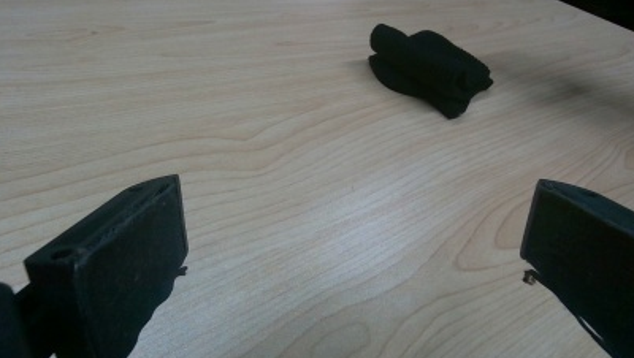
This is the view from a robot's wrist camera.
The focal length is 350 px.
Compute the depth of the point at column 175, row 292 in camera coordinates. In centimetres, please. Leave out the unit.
12.9

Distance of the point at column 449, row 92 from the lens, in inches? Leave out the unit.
9.2

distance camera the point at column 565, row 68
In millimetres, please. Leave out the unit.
346

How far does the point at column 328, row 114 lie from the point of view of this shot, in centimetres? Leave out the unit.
22.6

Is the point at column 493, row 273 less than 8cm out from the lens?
no

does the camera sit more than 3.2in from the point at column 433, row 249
yes

